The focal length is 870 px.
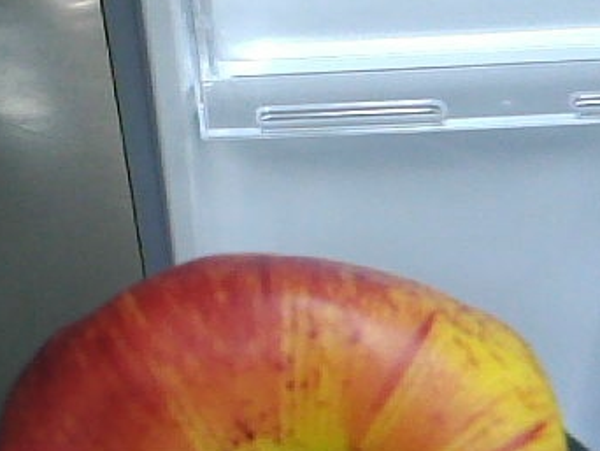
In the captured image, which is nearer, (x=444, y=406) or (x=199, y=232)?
(x=444, y=406)

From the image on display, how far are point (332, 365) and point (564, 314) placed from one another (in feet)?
1.586

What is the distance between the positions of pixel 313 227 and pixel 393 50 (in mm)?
112

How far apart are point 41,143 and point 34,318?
0.853 m

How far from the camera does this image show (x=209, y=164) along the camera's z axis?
0.443m

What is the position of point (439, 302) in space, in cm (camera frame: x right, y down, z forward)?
(1.5, 0.9, 9.6)

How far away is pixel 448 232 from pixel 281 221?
0.319 feet

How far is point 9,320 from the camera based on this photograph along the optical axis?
1.977m

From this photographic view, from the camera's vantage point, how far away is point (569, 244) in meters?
0.511

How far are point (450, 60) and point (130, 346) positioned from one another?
0.360 metres

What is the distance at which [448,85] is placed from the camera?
400mm

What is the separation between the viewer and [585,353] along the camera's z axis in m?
0.559

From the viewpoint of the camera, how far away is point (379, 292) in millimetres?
92

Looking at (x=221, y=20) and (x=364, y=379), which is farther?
(x=221, y=20)

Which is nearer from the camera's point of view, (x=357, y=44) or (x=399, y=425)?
(x=399, y=425)

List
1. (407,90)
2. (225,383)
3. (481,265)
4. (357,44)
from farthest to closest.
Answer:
(481,265), (357,44), (407,90), (225,383)

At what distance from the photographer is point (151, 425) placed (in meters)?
0.084

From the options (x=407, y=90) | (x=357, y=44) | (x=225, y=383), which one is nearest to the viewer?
(x=225, y=383)

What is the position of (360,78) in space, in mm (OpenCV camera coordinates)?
(28, -69, 408)

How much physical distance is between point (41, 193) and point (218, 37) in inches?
83.70

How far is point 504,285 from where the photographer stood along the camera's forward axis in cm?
52.4

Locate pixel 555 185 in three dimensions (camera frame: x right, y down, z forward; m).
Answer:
(0.142, -0.022, 0.487)

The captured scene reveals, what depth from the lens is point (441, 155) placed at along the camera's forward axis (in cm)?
47.2
